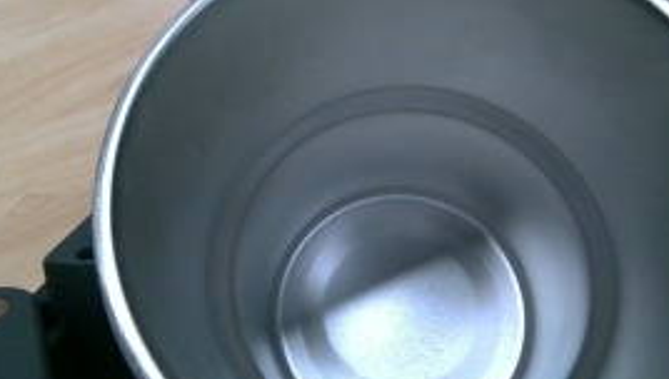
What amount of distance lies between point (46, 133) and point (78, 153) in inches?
0.99

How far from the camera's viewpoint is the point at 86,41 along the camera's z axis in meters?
0.324

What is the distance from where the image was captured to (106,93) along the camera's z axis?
0.990 ft

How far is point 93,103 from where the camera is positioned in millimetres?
299

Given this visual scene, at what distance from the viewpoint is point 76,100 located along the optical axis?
300 millimetres

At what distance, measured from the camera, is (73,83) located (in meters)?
0.307

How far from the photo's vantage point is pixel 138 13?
0.333m

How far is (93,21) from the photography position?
1.088 ft

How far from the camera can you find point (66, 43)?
0.323 m

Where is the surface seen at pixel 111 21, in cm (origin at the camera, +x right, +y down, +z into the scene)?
(-13.6, -10.3, 33.1)

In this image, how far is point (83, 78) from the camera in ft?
1.012

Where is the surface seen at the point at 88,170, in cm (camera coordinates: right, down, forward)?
(-12.4, -1.0, 27.6)

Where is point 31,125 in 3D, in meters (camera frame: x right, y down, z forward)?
(-0.163, -0.034, 0.293)

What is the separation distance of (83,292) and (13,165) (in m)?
0.247
